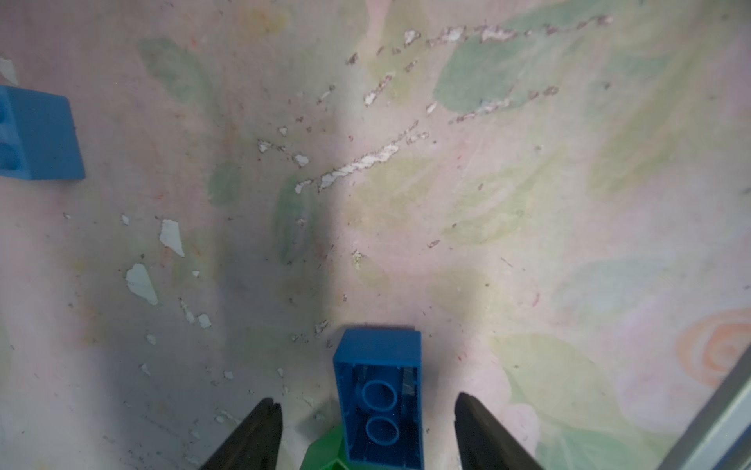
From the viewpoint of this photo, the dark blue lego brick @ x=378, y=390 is 101mm away.
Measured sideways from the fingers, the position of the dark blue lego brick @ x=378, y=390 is 4mm right.
